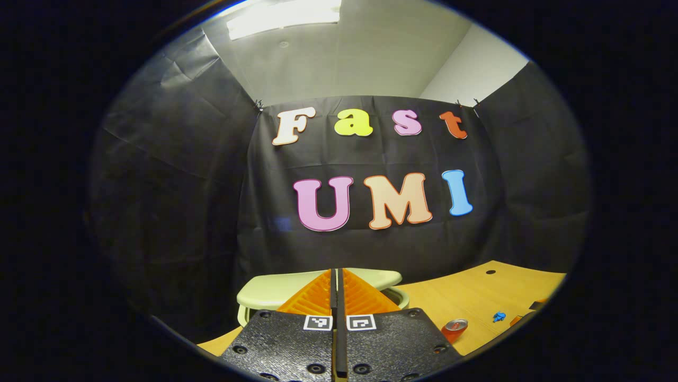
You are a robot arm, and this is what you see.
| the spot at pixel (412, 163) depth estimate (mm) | 814 |
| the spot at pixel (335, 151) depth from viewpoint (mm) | 842 |
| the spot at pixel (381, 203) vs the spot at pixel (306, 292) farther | spot at pixel (381, 203) |
